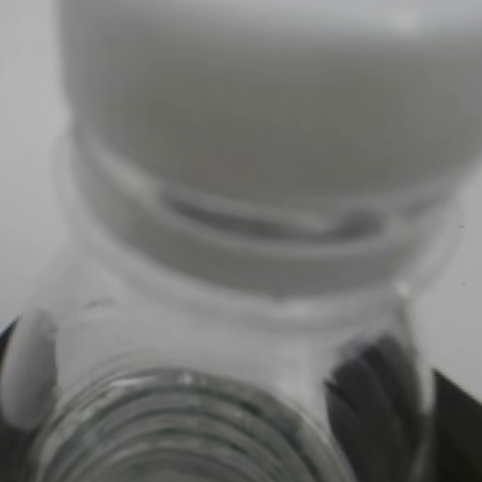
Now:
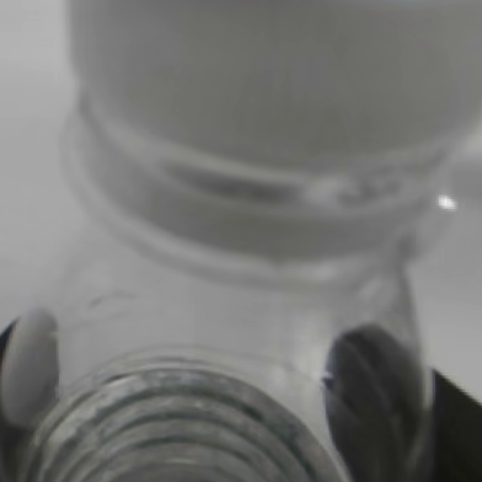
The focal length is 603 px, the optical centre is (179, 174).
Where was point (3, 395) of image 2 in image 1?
on the gripper
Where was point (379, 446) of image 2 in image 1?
on the gripper
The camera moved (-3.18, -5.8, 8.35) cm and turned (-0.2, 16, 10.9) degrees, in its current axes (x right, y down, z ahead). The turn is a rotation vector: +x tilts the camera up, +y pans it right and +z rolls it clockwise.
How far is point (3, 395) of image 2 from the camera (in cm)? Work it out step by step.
In image 1: it moves with the camera, so can't triangulate
Estimated depth ≈ 8.8 cm
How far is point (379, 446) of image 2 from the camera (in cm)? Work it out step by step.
In image 1: it moves with the camera, so can't triangulate
Estimated depth ≈ 9.5 cm
